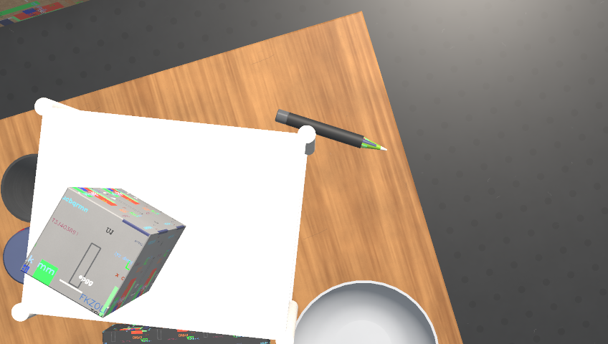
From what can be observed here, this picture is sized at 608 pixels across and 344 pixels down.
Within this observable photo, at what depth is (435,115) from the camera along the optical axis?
6.144 feet

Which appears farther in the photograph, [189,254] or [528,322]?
[528,322]

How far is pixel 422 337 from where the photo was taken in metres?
1.177

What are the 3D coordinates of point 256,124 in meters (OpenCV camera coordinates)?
(-0.060, -0.060, 1.209)

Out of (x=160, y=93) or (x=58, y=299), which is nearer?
(x=58, y=299)

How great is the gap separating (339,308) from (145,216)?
0.438 m

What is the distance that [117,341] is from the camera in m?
1.136

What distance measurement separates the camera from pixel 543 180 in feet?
6.128

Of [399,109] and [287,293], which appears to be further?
[399,109]

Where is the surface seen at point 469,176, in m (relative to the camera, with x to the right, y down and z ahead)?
(0.322, 0.009, 1.869)

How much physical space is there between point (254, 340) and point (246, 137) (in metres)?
0.309

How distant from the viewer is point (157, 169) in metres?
0.931

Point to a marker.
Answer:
(326, 130)

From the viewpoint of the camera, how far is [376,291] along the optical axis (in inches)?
46.30

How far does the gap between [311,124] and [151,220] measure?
1.360ft

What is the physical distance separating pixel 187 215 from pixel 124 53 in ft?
3.342

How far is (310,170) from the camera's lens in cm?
120.7

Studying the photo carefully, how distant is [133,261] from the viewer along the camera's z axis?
2.374ft
